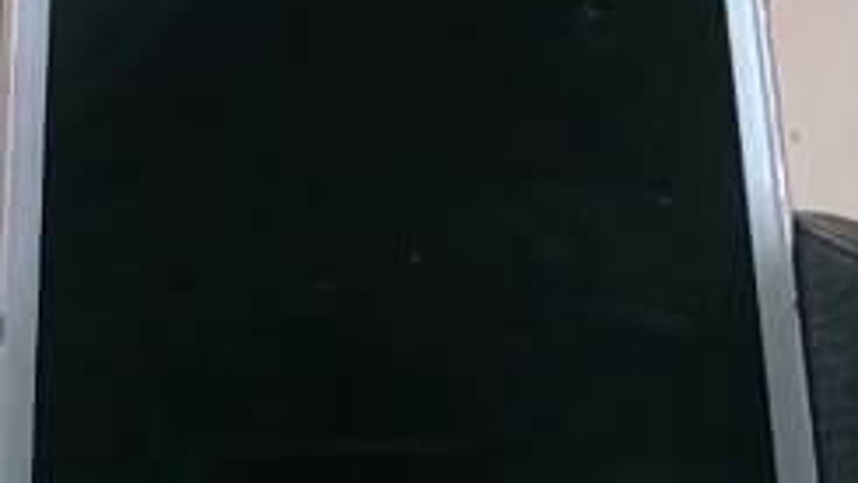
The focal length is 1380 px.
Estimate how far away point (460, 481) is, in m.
0.094
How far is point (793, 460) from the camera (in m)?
0.094
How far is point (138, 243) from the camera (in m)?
0.099
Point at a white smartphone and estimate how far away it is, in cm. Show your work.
Pixel: (407, 470)
Endpoints: (8, 83), (768, 83)
Size in the image = 768 − 8 = 760 px
Physical size ≈ 5.7 cm
Distance = focal length × physical size ÷ size in the image = 1380 × 5.7 ÷ 760 = 10.3 cm
